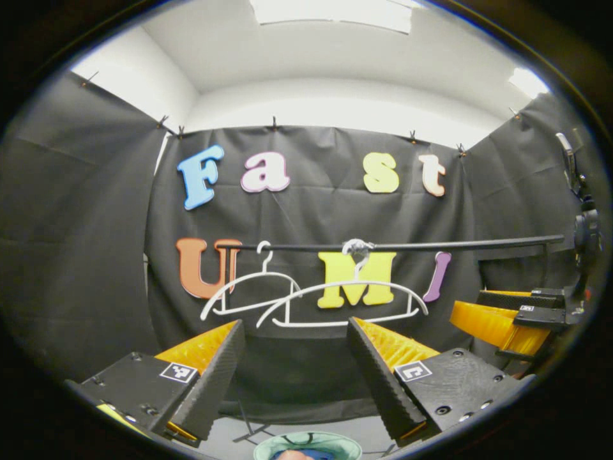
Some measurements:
What is the direct line distance between the point at (254,153) and the point at (241,110), in centimeters? Just about 97.2 centimetres.
Taking 80 centimetres as the threshold, is the point at (325,94) beyond it from the camera? yes
Please tell me the depth of the point at (241,110) as seen from the camera. Measure in centimeters. About 135.6 centimetres from the camera.
Quick sanity check: the point at (388,131) more than 60 centimetres out from the camera? yes
Report the depth value at the point at (231,169). Measure in centimeters. The point at (231,169) sits about 78.5 centimetres away.
